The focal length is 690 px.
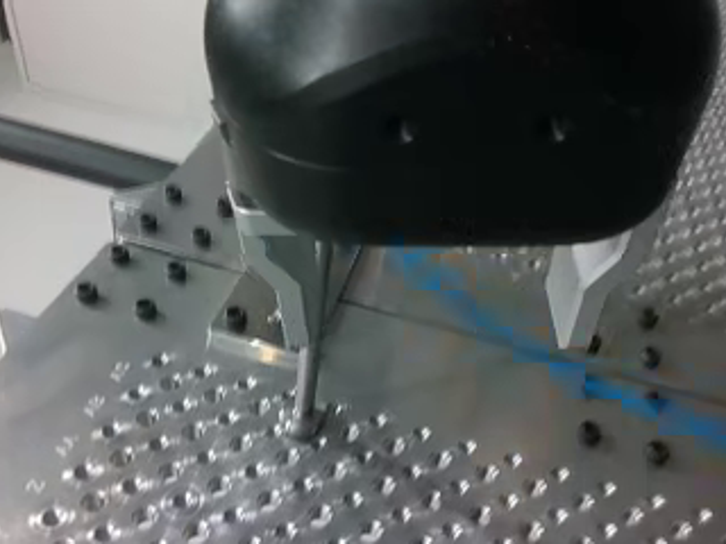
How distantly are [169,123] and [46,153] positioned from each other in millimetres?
1361

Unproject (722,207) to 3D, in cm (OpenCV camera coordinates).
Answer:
(24.5, -4.4, 46.7)

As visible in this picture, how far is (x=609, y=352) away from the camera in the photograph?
34.7 cm

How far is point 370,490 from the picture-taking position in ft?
0.89

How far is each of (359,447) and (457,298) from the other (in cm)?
11.1

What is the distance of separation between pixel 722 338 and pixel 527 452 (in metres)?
0.15

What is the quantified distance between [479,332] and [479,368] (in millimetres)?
25

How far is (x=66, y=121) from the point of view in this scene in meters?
1.73

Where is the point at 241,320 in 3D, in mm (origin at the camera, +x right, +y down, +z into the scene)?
(-57, 23, 323)

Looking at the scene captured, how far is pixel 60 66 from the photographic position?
5.774ft

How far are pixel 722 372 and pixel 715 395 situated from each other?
0.060ft

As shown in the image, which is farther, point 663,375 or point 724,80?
point 724,80

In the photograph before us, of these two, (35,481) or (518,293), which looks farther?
(518,293)

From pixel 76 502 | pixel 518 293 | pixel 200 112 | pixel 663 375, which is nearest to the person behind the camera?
pixel 76 502

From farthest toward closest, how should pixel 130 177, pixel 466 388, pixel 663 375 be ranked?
pixel 130 177
pixel 663 375
pixel 466 388

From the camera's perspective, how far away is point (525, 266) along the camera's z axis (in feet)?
1.29

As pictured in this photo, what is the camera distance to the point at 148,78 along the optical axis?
5.616 feet

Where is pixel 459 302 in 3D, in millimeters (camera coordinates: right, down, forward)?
(51, 16, 362)

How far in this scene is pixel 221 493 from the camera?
26.5 centimetres

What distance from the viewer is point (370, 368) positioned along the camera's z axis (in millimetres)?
320

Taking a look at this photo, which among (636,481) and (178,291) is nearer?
(636,481)

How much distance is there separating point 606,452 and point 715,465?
0.163 ft

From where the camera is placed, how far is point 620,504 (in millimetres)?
280
